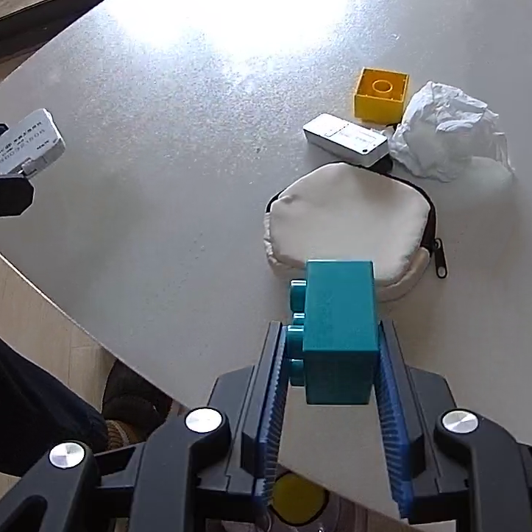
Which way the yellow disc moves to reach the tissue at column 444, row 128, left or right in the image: right.
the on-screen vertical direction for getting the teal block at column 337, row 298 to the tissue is up
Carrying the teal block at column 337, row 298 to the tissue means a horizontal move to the right in the frame.
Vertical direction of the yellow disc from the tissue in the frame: down
